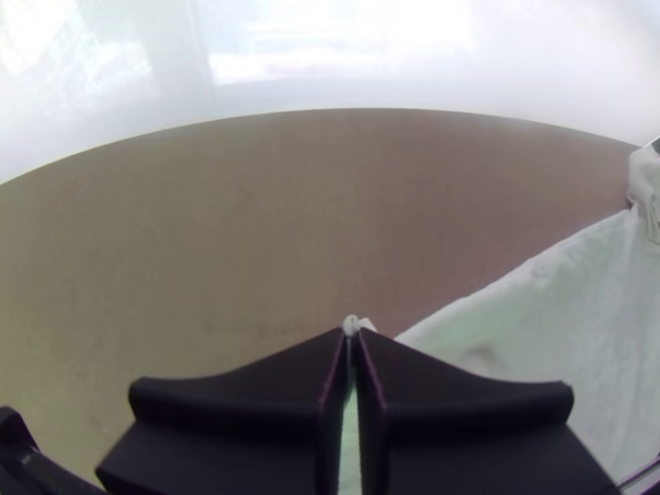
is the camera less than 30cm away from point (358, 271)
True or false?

True.

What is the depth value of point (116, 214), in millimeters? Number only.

172

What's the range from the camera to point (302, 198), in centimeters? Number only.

18.8

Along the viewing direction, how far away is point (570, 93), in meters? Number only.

0.410

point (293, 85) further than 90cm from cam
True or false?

False.

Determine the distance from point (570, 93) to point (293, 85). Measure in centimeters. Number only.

50.0

